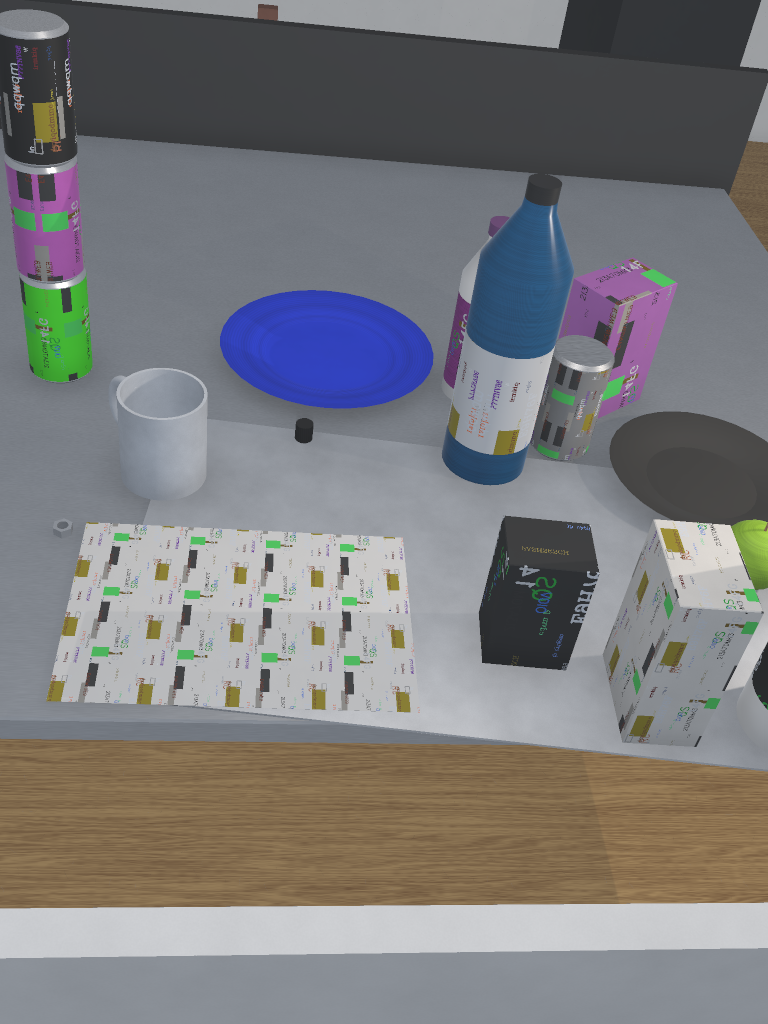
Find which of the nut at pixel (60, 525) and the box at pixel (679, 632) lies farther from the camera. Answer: The nut is the farther one.
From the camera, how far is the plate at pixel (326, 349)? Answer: About 1272 mm from the camera.
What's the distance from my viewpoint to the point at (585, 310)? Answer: 1160 mm.
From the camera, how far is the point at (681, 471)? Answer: 1170 mm or so.
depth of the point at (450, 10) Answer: Around 4081 mm.
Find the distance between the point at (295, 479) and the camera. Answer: Depth: 1090 mm.
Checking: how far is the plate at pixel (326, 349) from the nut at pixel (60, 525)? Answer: It's about 411 mm.
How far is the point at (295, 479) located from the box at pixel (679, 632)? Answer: That's roughly 439 mm.
